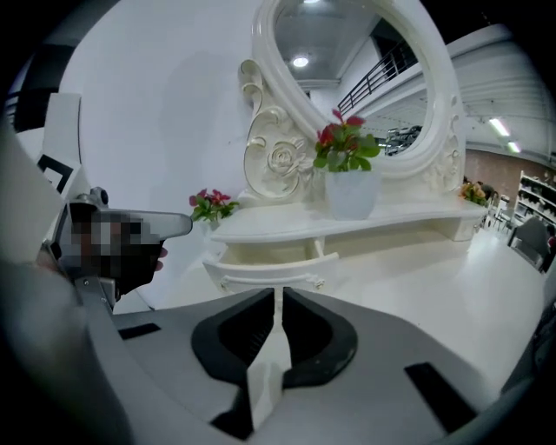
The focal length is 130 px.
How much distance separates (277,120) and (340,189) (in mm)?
181

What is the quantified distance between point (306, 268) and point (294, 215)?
10.3 centimetres

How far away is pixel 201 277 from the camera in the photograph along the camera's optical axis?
230mm

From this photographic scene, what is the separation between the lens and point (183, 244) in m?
0.359

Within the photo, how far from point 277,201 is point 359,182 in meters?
0.172

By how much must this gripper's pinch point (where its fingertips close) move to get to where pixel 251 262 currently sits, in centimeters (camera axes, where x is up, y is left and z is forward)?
(-1.4, 3.9, 10.3)

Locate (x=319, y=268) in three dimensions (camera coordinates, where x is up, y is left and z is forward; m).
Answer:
(-0.050, -0.044, 0.136)

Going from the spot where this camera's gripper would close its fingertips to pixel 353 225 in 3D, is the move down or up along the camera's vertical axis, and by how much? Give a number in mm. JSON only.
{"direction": "up", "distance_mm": 49}

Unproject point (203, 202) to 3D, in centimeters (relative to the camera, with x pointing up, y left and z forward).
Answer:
(3.9, 15.0, 23.9)

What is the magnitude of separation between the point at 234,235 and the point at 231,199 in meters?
0.135

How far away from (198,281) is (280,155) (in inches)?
11.39

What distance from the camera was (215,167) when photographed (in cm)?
29.3

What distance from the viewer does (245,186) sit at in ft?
1.002

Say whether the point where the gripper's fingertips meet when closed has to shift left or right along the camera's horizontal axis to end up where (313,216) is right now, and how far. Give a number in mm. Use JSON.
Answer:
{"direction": "right", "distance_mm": 61}

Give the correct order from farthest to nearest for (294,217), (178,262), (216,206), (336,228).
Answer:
(178,262) > (216,206) > (294,217) > (336,228)

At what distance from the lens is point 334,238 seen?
27.9cm

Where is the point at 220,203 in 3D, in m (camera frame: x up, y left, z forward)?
(0.038, 0.122, 0.257)

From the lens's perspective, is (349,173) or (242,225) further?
(242,225)

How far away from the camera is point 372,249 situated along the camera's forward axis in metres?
0.236

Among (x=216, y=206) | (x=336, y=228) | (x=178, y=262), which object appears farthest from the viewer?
(x=178, y=262)

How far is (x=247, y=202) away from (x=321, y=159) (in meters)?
0.178

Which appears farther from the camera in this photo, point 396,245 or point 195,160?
point 195,160

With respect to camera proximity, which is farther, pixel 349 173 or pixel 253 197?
pixel 253 197

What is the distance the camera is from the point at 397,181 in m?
0.233

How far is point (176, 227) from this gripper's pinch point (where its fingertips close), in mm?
114

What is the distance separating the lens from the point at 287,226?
7.27 inches

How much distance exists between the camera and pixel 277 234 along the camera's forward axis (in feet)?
0.558
